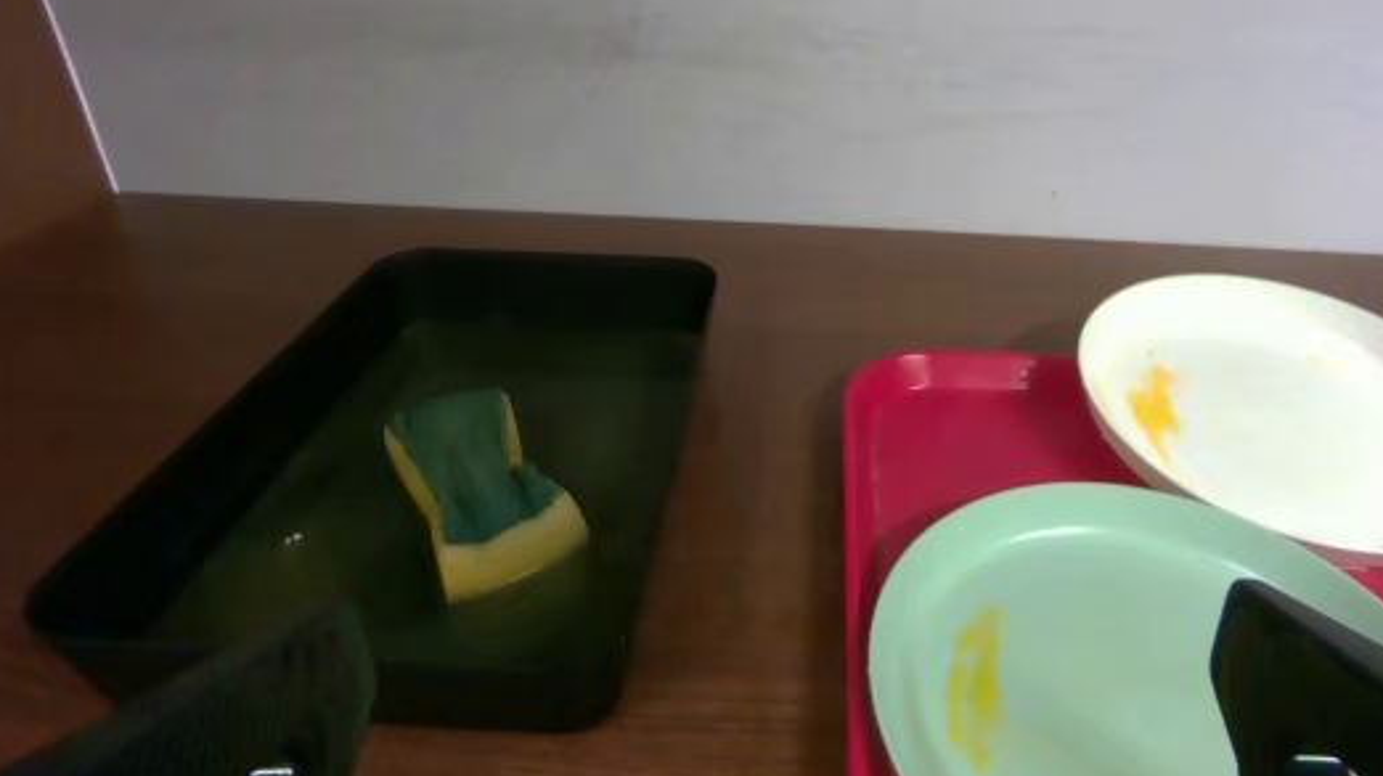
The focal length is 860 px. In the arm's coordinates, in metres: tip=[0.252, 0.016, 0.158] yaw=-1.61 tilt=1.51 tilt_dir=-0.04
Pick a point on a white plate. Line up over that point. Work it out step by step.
White plate: pixel (1283, 409)
Spot straight below the gripper: below the image
Error right in the image ≈ 0.240 m
Error up in the image ≈ 0.279 m
Image right, in the arm's axes = (cos(yaw), sin(yaw)) = (cos(-1.61), sin(-1.61)) = (-0.039, -0.999)
Image up, in the arm's axes = (-sin(yaw), cos(yaw)) = (0.999, -0.039)
Move = error right × image right + error up × image up = 0.240 × (-0.039, -0.999) + 0.279 × (0.999, -0.039) = (0.269, -0.251) m
Target = tip + move = (0.252, 0.016) + (0.269, -0.251) = (0.521, -0.235) m
Distance to move = √(0.269² + (-0.251)²) = 0.368 m
Lined up already (within 0.02 m)? 0.368 ≥ 0.02, so no
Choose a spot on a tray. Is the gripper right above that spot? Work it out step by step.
Tray: pixel (971, 425)
Spot straight below the gripper: below the image
Error right in the image ≈ 0.088 m
Error up in the image ≈ 0.276 m
Image right, in the arm's axes = (cos(yaw), sin(yaw)) = (cos(-1.61), sin(-1.61)) = (-0.039, -0.999)
Image up, in the arm's axes = (-sin(yaw), cos(yaw)) = (0.999, -0.039)
Move = error right × image right + error up × image up = 0.088 × (-0.039, -0.999) + 0.276 × (0.999, -0.039) = (0.272, -0.099) m
Target = tip + move = (0.252, 0.016) + (0.272, -0.099) = (0.524, -0.083) m
Distance to move = √(0.272² + (-0.099)²) = 0.289 m
Lined up (within 0.02 m)? 0.289 ≥ 0.02, so no
